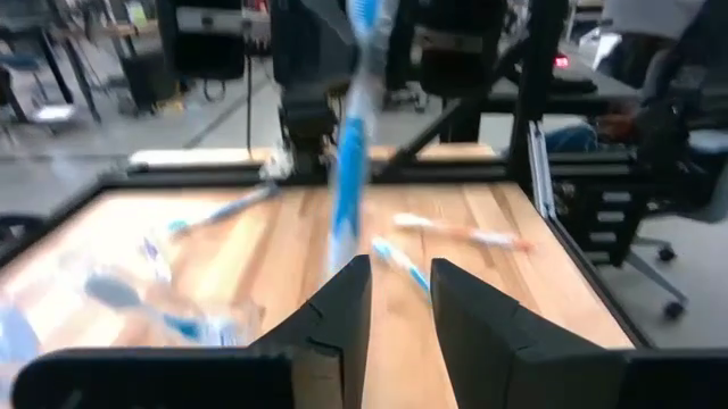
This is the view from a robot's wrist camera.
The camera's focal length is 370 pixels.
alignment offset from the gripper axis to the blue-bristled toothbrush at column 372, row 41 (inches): left by 0.3; up by 2.6
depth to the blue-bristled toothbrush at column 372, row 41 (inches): 5.4
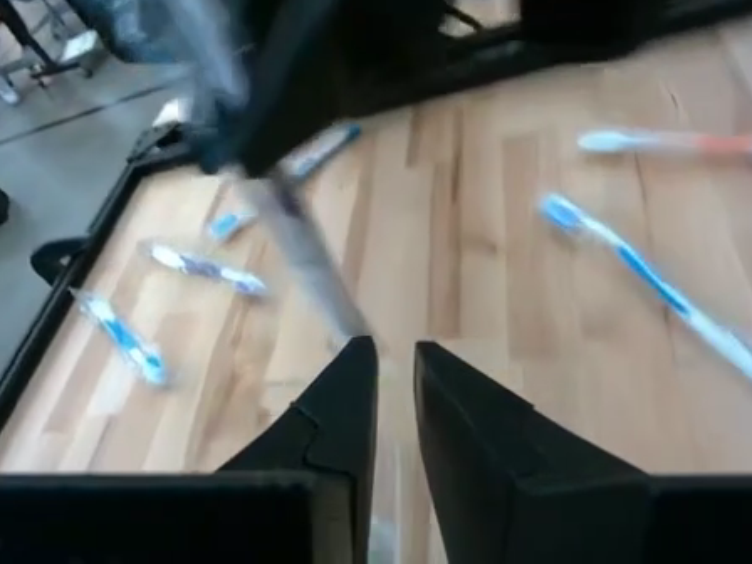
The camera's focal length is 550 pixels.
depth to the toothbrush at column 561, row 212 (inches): 14.6
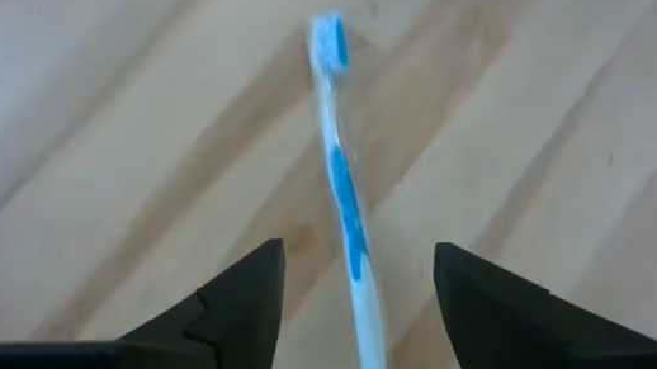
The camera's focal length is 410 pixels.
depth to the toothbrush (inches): 7.9
